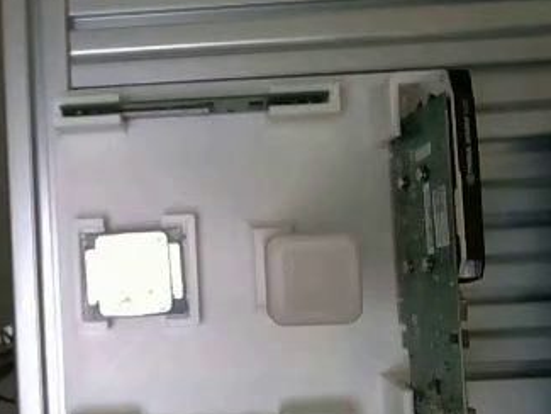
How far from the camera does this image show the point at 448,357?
0.292 meters

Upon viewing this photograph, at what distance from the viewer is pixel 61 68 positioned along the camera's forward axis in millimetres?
355

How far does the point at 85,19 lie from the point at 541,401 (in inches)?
12.55

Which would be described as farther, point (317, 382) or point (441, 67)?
point (441, 67)

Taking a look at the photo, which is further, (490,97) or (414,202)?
(490,97)

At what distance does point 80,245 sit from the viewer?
335mm

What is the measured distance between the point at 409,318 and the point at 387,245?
0.139 feet

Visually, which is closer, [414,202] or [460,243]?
[460,243]

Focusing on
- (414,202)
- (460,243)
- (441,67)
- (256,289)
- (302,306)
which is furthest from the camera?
(441,67)

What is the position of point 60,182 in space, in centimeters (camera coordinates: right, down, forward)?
(-11.5, -1.3, 34.5)

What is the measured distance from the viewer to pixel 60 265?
0.343m

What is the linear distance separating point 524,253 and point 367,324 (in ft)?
0.300

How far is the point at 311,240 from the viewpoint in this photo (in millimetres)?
213

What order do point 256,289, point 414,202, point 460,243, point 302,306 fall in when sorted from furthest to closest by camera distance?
point 256,289 > point 414,202 > point 460,243 > point 302,306

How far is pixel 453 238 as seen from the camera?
0.286 metres

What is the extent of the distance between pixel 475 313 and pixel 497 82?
12.2 cm

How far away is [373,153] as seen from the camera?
0.361 meters

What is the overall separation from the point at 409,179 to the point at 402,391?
10.0cm

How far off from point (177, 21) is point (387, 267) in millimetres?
173

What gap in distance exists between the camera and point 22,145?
351mm

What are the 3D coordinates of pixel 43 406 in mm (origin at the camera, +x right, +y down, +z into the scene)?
(-125, 108, 344)

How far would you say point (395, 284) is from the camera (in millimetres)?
355

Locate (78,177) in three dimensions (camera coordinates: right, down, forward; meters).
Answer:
(-0.105, -0.016, 0.346)
